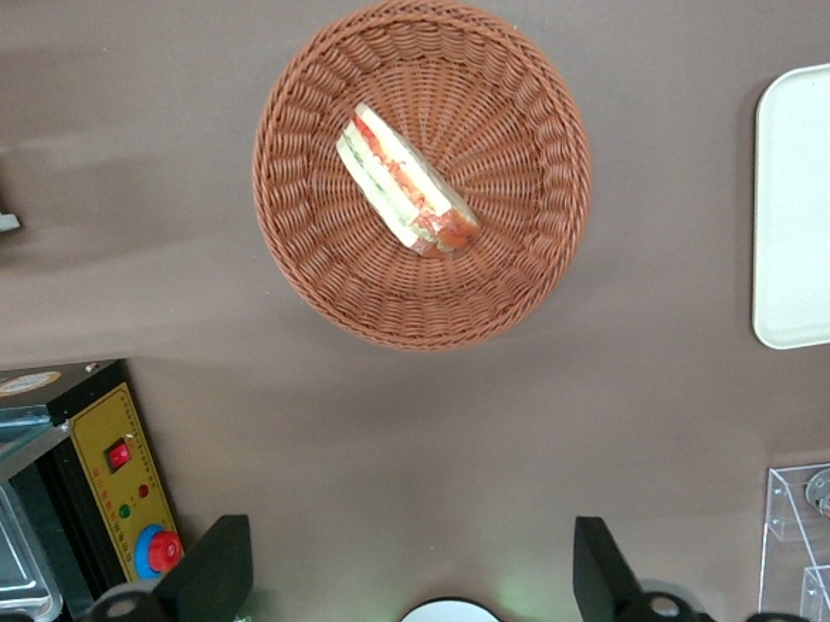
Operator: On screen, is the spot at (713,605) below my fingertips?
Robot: yes
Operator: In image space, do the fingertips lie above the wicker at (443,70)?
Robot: no
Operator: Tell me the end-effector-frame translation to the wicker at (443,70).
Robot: right: 0.1 centimeters, up: 24.0 centimeters, forward: 36.2 centimeters
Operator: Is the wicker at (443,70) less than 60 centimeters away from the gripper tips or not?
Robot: yes
